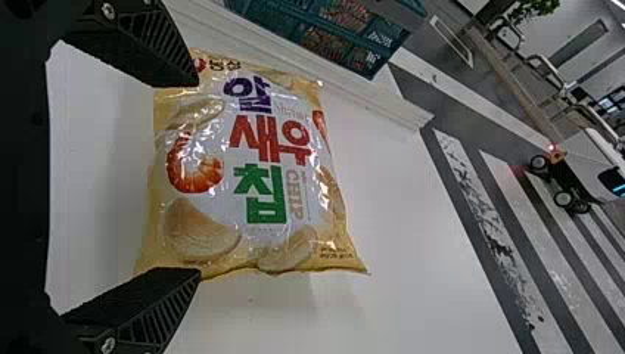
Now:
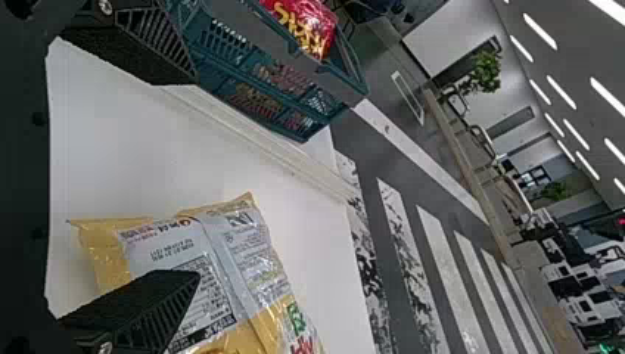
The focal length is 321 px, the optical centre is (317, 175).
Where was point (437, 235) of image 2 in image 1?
[506, 177]
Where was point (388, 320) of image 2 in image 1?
hidden
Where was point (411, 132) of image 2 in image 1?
[462, 76]
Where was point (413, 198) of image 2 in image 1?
[474, 144]
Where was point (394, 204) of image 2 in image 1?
[455, 152]
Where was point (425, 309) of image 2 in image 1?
[505, 251]
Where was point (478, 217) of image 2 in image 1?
[550, 154]
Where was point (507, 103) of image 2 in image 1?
[571, 22]
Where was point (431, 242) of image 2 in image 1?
[501, 185]
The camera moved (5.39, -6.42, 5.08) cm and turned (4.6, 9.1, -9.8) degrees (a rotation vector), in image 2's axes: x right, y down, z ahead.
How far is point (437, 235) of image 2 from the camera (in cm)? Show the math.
Match in image 1: (506, 177)
Lens distortion: small
Without the rotation = (506, 177) rotated by (-4.6, -9.1, 9.8) degrees = (439, 228)
Parallax in y = 228 − 235 = -7 px, too small to triangulate
Depth ≈ 338.7 cm
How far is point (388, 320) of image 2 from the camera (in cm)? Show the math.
Match in image 1: hidden, so can't triangulate
Depth ≈ 191.1 cm
